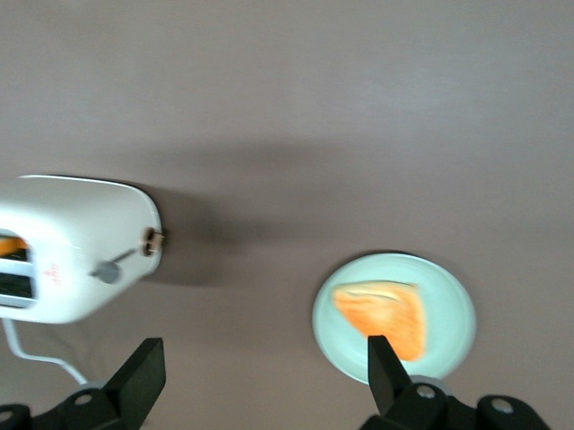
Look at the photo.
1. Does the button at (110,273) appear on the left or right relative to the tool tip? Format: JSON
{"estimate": "left"}
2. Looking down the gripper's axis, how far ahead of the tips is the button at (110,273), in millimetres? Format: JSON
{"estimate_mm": 194}
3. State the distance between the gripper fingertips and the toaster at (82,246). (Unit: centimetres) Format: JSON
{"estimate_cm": 27.5}
